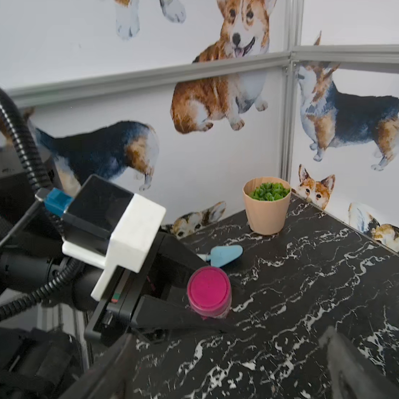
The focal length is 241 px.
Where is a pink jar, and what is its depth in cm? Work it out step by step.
Pixel: (208, 291)
Opposite edges: (187, 292), (231, 292)
Span in pixels = 231 − 187 = 44 px
True span ≈ 3.2 cm
Depth = focal length × true span ÷ span in pixels = 241 × 3.2 ÷ 44 = 17.5 cm
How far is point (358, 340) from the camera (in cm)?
45.3
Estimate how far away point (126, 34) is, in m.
0.504
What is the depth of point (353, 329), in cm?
46.8
